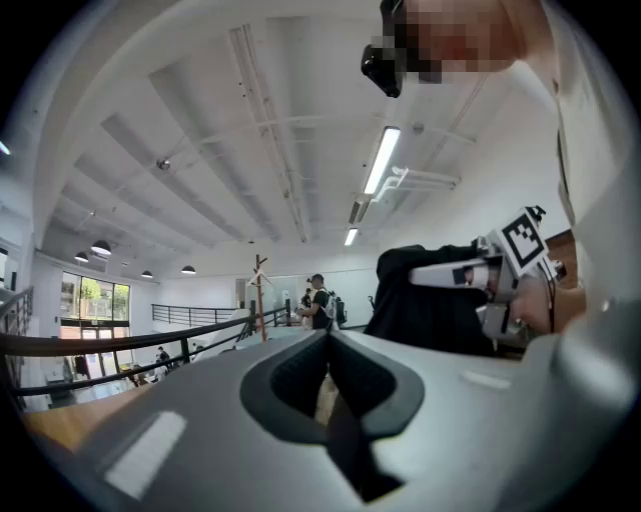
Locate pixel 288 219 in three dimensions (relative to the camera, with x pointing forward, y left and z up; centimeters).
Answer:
(444.5, 102.9, 107.2)

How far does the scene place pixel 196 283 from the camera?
5.143 metres

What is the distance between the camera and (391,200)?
2.546m

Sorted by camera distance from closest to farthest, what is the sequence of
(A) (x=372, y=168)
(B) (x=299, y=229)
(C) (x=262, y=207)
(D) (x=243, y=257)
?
(A) (x=372, y=168), (C) (x=262, y=207), (B) (x=299, y=229), (D) (x=243, y=257)

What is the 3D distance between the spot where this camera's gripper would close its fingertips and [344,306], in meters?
5.350

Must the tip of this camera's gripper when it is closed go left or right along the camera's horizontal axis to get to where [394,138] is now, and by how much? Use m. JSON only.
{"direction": "right", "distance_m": 0.802}

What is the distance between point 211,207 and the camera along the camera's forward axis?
3405 mm

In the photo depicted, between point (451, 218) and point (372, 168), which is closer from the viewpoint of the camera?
point (372, 168)

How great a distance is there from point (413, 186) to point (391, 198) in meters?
0.450

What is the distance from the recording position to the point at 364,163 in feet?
7.870

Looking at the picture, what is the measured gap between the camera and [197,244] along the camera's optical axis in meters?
5.142

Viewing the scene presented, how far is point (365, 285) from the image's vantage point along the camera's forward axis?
5404mm

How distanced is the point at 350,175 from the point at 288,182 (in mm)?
1178

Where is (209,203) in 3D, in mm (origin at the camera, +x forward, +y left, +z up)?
(3243, 2903, 1322)

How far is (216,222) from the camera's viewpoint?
3.968 metres

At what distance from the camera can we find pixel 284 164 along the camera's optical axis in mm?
2262

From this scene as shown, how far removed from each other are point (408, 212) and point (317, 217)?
8.095 ft

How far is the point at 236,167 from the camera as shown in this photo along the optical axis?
235.5 centimetres

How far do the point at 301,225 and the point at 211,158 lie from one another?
9.188ft

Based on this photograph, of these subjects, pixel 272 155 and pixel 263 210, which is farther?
pixel 263 210

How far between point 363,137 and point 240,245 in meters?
5.461

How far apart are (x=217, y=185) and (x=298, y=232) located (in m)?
2.707

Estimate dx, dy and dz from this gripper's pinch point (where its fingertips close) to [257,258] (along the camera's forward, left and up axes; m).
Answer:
(1.294, 0.641, 0.017)

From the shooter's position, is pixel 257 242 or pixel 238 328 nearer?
pixel 238 328

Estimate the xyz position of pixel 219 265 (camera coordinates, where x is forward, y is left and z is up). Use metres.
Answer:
(5.340, 4.108, -0.428)

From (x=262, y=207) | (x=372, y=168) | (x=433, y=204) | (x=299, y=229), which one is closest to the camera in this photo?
(x=372, y=168)

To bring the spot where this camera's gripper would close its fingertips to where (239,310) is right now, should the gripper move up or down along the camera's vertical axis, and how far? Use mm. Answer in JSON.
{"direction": "down", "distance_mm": 1822}
